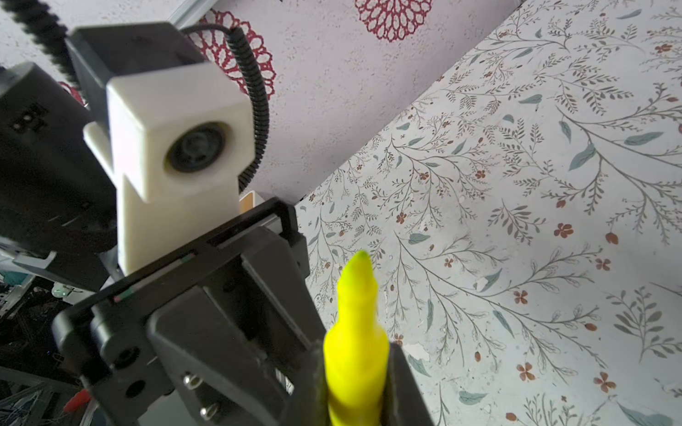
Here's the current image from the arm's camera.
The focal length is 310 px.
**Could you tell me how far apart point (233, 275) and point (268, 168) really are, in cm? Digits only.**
61.0

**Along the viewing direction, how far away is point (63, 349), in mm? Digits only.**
110

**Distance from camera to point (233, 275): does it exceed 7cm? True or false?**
True.

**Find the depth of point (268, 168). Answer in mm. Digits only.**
716

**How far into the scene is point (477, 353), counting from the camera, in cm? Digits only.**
30.5

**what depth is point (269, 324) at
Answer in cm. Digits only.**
13.7

